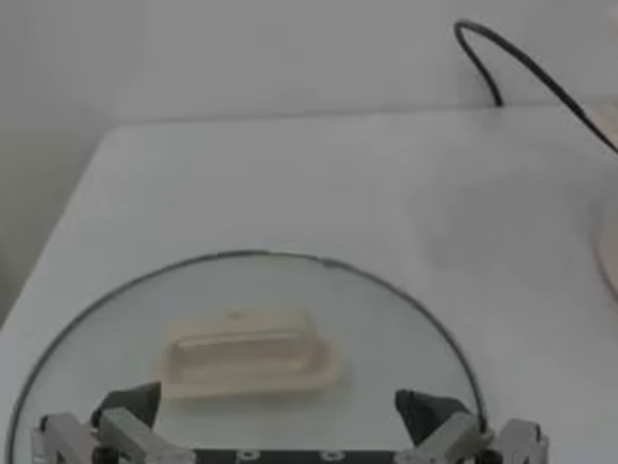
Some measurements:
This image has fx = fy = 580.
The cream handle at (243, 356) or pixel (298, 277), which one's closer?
The cream handle at (243, 356)
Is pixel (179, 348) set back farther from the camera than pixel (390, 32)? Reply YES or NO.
NO
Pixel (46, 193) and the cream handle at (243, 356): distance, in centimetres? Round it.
49 centimetres
